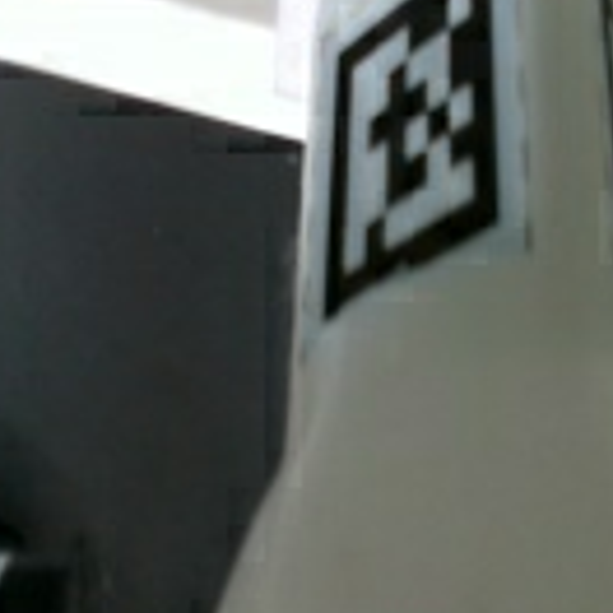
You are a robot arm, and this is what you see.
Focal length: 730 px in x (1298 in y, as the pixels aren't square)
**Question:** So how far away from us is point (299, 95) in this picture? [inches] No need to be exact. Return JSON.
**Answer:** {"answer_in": 5}

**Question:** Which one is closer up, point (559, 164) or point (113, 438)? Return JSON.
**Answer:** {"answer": "point (559, 164)"}

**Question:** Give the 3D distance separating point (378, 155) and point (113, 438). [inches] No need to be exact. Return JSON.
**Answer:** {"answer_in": 11}

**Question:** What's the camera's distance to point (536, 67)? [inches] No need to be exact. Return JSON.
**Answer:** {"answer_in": 3}

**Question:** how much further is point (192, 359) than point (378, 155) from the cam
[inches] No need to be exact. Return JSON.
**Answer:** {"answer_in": 9}

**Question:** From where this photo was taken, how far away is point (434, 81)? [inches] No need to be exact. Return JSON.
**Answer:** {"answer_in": 3}

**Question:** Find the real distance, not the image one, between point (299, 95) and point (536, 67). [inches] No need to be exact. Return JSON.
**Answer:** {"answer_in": 2}

